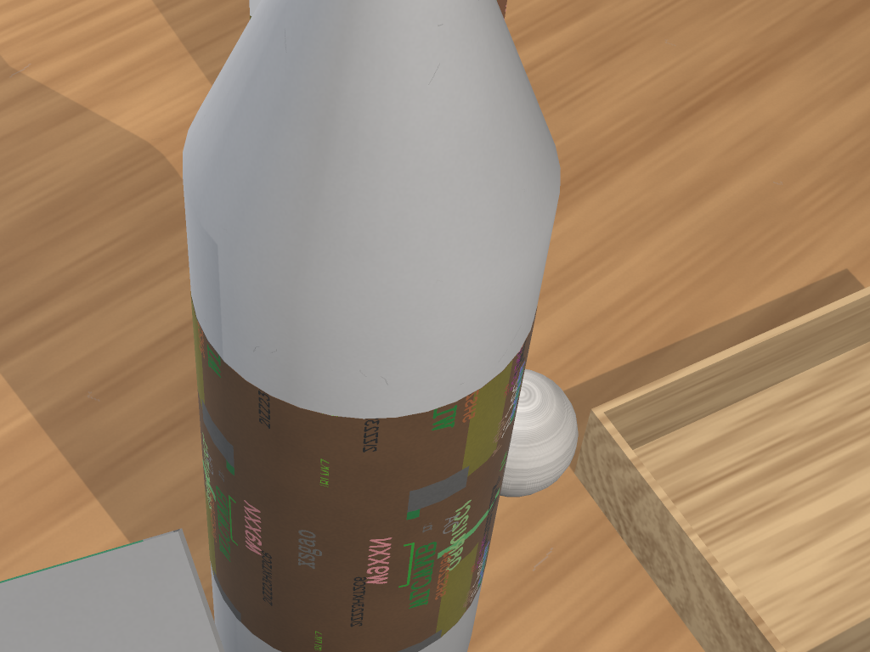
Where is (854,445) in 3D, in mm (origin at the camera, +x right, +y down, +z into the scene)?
(137, 39, 500)

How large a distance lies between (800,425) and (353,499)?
0.219m

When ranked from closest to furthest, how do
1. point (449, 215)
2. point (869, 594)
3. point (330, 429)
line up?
point (449, 215), point (330, 429), point (869, 594)

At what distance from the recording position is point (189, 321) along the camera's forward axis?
20.30 inches

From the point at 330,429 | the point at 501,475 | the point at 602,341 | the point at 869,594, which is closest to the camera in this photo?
the point at 330,429

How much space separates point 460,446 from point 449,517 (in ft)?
0.094

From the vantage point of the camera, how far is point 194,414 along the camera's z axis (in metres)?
0.492

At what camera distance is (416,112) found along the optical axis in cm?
26.7

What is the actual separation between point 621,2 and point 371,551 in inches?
14.07

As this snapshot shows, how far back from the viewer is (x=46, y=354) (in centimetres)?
50.2

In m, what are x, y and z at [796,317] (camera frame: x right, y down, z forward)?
(0.127, -0.003, 0.538)

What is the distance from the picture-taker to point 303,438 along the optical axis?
0.320m

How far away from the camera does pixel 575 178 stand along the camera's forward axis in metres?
0.573

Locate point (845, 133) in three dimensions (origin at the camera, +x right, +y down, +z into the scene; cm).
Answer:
(16.1, -7.6, 60.1)

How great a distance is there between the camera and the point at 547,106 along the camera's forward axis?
0.597 metres

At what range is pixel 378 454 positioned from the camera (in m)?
0.322

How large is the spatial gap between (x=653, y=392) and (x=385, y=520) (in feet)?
0.496

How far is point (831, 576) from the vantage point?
0.468 meters

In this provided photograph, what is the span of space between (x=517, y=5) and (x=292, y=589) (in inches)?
13.29

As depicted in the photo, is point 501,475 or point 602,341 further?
point 602,341

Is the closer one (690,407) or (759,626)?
(759,626)

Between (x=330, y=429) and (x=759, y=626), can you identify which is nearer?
(x=330, y=429)

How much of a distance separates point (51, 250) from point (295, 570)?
214mm
